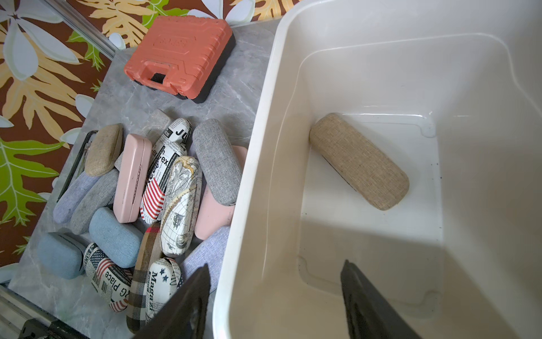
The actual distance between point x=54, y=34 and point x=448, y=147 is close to 39.6 inches.
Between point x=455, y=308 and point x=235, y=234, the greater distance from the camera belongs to point x=455, y=308.
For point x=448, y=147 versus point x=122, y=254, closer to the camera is point x=448, y=147.
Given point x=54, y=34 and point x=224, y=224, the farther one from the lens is point x=54, y=34.
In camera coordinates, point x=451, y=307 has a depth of 8.3 inches.
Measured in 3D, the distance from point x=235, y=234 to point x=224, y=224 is 7.0 inches.
